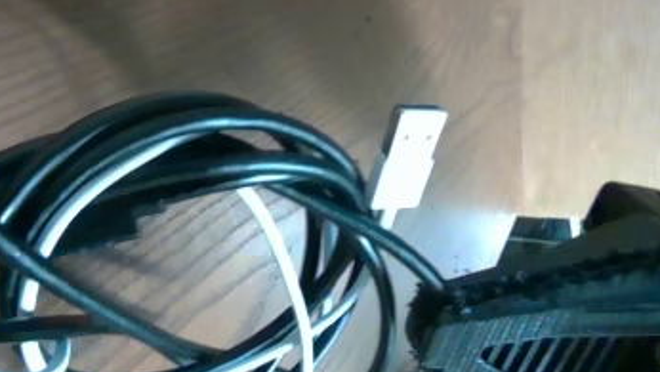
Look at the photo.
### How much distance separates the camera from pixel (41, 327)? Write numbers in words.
Eleven centimetres

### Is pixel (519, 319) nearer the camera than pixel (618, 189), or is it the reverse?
Pixel (519, 319)

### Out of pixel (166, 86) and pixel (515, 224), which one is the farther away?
Pixel (515, 224)

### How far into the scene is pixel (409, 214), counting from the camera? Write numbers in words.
Forty-five centimetres

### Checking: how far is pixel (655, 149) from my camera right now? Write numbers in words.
Eighty-two centimetres

